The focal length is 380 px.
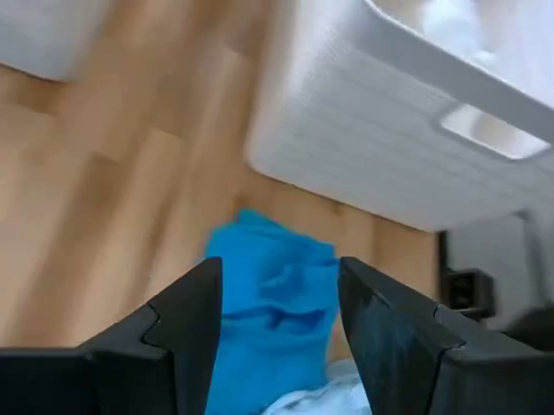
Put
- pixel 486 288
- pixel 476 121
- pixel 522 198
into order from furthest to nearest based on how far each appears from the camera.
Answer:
pixel 486 288 > pixel 522 198 > pixel 476 121

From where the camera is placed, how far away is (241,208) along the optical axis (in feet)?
1.24

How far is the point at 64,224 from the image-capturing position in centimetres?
29.7

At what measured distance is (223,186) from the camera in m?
0.38

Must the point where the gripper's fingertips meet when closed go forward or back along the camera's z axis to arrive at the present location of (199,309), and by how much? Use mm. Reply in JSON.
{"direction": "back", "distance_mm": 38}

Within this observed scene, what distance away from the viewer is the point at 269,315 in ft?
1.05

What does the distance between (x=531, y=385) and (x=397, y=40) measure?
0.21 metres

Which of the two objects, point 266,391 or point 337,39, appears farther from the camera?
point 266,391

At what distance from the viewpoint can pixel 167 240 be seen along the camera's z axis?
33.2 centimetres

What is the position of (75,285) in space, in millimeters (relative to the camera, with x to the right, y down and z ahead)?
(-161, 62, 285)

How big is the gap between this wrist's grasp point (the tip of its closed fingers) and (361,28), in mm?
168

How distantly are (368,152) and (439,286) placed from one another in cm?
22.6

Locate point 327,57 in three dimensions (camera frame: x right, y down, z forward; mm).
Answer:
(32, -98, 247)

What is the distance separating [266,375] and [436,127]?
0.23 meters

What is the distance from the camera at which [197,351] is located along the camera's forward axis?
71mm

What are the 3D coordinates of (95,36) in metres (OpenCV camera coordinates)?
(-0.189, -0.178, 0.374)

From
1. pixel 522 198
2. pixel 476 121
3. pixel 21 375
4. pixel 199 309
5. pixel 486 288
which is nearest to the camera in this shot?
pixel 21 375

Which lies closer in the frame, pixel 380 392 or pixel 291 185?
pixel 380 392

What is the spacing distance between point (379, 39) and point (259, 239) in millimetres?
200

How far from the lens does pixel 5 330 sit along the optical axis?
25.5 centimetres

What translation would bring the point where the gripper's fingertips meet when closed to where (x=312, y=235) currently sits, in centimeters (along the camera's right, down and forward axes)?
(3.4, 1.0, 29.4)

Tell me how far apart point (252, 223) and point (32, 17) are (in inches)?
9.66

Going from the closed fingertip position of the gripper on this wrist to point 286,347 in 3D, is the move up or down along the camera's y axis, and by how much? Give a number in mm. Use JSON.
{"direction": "down", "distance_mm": 100}

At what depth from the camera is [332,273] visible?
1.213 feet

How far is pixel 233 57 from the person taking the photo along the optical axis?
44.7cm

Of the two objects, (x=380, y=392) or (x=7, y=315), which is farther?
(x=7, y=315)

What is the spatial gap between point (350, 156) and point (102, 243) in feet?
0.75
